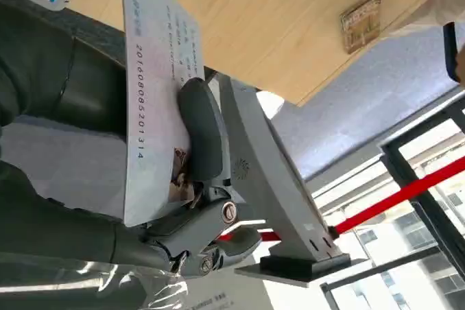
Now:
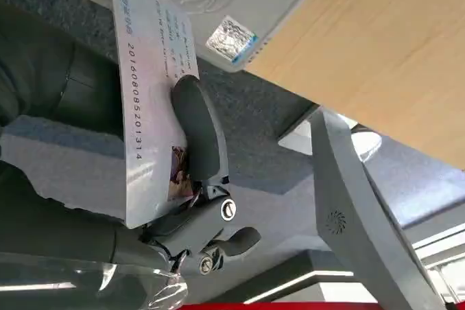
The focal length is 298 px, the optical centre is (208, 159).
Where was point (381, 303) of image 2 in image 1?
[275, 231]
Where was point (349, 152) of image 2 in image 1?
[255, 112]
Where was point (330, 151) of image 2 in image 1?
[236, 111]
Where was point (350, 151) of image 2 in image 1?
[255, 111]
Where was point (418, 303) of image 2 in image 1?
[303, 227]
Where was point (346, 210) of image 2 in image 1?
[249, 159]
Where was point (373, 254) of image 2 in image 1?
[270, 193]
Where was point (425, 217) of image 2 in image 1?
[329, 165]
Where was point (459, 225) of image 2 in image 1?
[353, 170]
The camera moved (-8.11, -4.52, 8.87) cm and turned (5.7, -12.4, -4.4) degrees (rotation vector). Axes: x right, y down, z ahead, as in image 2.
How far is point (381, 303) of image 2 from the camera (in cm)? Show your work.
Match in image 1: (275, 231)
Lens distortion: small
Corrected for the turn = (275, 231) rotated by (-5.7, 12.4, 4.4) degrees = (343, 278)
Disparity in x = 343 - 381 = -38 px
Pixels from centre = 343 - 208 = 135 px
Depth = (focal length * move right - pixels from centre * move ahead) / disparity = (298 * (-8.11) - 135 * 8.87) / (-38) = (-2416.78 - 1197.45) / (-38) = -3614.23 / (-38) = 95.1 cm
